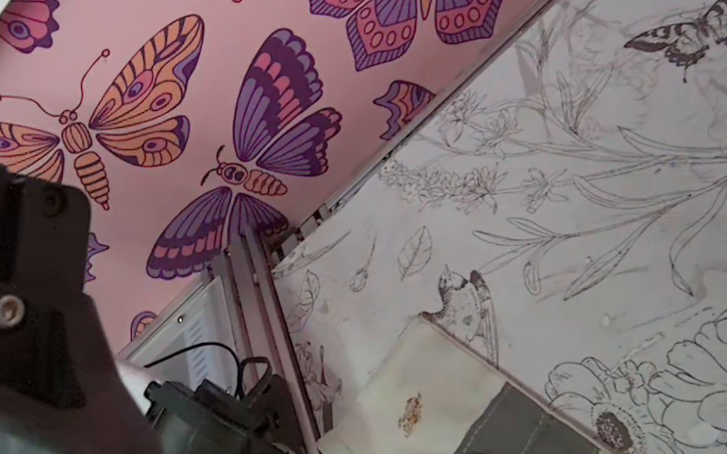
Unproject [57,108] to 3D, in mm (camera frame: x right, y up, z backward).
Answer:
(-320, 117, -609)

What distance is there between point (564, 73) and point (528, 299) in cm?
19.7

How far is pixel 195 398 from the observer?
45.5 centimetres

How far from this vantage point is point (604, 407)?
1.421 feet

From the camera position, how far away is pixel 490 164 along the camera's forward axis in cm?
58.7

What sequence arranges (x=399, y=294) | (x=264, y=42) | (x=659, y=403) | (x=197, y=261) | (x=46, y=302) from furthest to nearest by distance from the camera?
1. (x=197, y=261)
2. (x=264, y=42)
3. (x=399, y=294)
4. (x=659, y=403)
5. (x=46, y=302)

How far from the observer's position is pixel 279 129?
0.71 m

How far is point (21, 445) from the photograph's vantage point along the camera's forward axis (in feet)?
0.25

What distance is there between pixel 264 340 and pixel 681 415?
13.79 inches

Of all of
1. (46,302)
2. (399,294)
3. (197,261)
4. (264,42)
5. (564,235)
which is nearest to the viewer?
(46,302)

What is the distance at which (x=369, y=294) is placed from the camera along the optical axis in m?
0.60

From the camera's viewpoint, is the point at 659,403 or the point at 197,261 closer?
the point at 659,403

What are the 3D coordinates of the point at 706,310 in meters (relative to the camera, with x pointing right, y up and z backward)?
(0.184, -0.042, -0.429)

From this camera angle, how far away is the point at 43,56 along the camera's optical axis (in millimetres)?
576

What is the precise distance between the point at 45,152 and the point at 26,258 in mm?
565

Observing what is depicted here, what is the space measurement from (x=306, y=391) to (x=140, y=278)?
29.4cm

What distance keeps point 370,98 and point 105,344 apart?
0.63 meters

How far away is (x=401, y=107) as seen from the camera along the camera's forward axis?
0.75 metres

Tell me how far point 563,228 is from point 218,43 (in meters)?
0.36

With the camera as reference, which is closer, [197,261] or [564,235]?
[564,235]

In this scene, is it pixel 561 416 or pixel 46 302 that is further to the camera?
pixel 561 416

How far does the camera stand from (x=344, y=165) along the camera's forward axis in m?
0.76

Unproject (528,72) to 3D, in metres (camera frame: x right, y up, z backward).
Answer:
(0.135, 0.129, -0.616)
